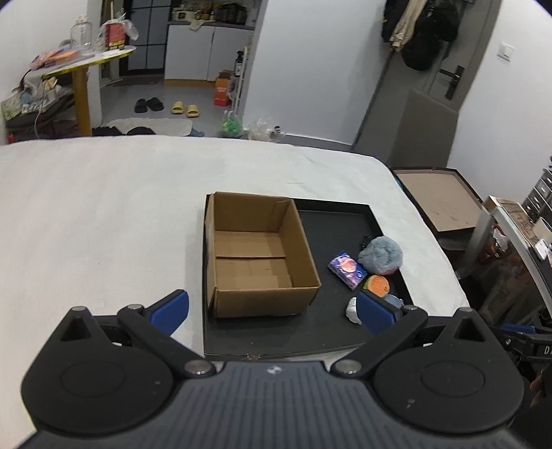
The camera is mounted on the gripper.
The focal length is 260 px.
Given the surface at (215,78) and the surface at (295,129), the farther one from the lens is the surface at (215,78).
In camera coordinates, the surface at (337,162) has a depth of eighty-six centimetres.
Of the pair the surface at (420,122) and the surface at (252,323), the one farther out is the surface at (420,122).
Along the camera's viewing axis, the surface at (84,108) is ninety centimetres out.
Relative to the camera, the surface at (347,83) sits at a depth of one hundred fifty-seven centimetres.
